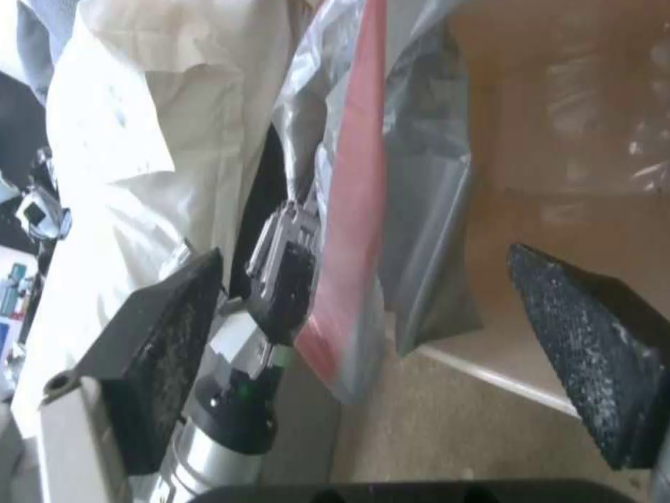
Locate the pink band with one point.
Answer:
(356, 207)

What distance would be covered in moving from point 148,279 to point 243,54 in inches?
8.45

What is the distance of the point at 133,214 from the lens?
1.167 feet

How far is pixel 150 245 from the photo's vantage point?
1.176ft

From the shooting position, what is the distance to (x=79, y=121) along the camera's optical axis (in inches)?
13.15

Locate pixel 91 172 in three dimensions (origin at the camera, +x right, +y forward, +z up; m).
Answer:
(-0.250, 0.352, 0.061)

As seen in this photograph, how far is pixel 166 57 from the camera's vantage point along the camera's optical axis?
0.32 meters

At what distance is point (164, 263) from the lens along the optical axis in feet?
1.18

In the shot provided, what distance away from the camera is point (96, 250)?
35.2 cm

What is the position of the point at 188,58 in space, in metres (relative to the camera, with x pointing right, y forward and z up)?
(-0.141, 0.331, 0.139)

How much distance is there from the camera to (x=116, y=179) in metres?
0.35

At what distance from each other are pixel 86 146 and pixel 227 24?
0.18 m

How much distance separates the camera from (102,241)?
352 mm

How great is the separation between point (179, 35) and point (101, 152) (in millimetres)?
115

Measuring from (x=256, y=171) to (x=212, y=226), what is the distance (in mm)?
80

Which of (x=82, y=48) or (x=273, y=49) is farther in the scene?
(x=273, y=49)

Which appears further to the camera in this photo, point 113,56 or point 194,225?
point 194,225
